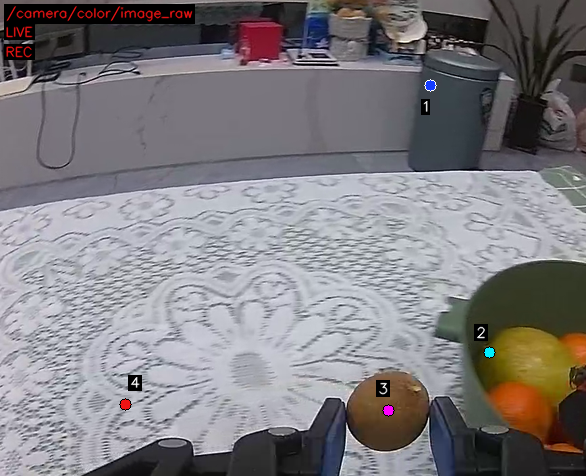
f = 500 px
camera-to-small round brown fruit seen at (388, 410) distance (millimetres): 141
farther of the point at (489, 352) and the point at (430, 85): point at (430, 85)
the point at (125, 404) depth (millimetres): 310
